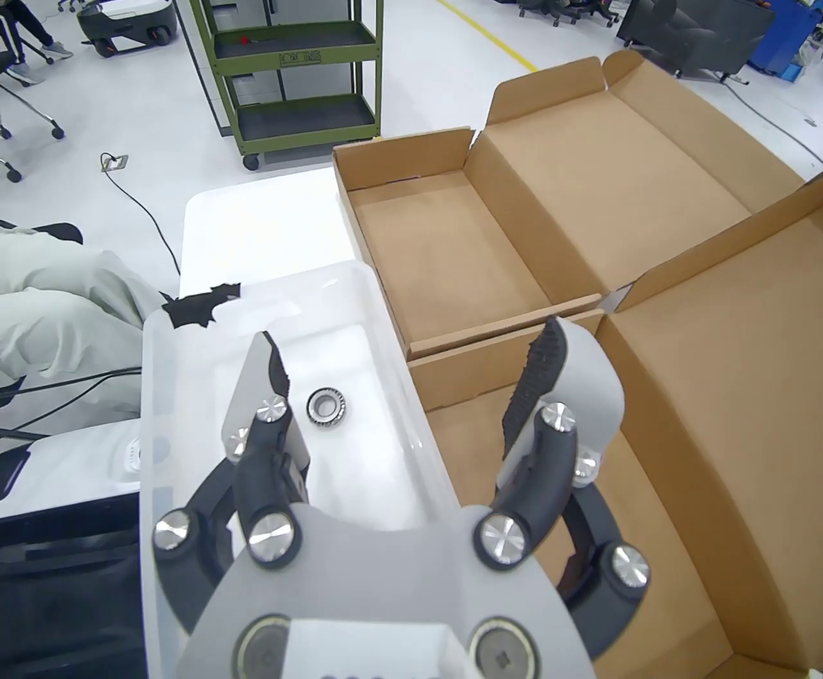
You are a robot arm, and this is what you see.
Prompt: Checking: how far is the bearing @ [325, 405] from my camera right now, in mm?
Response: About 307 millimetres from the camera.

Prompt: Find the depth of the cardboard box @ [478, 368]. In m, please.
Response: Close to 0.281 metres.

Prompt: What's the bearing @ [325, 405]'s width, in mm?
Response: About 38 millimetres.

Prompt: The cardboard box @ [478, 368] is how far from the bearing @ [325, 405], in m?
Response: Best guess: 0.154 metres.

